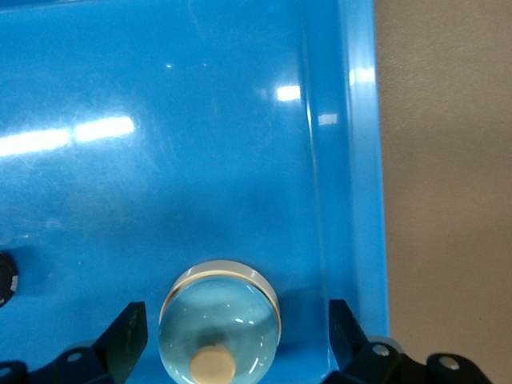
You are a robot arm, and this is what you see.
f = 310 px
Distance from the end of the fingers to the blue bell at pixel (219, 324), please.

2.7 cm from the fingertips.

